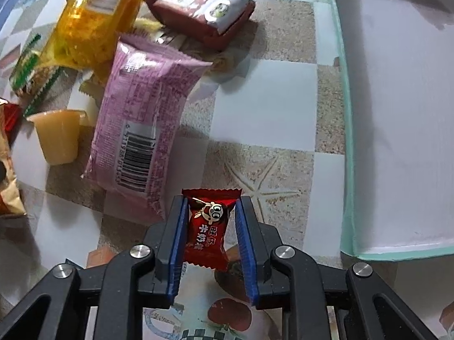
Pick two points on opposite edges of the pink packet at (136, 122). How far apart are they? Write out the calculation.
True span ≈ 4.7 cm
Endpoints: (99, 111), (176, 134)
Span in pixels = √((176 − 99)² + (134 − 111)²) = 80 px
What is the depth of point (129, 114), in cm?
13.3
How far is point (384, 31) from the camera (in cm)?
15.5
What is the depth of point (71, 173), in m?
0.18
